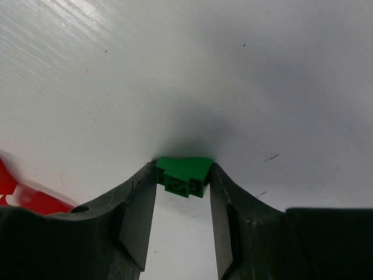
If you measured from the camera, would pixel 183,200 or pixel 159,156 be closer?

Pixel 159,156.

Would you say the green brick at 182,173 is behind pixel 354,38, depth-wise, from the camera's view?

Yes.

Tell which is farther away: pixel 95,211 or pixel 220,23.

Pixel 220,23.

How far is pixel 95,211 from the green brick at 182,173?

About 0.067 meters.

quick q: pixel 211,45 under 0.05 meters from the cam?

No.

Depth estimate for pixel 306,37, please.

About 0.100 meters.

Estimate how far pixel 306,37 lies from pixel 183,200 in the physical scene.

About 0.130 meters.

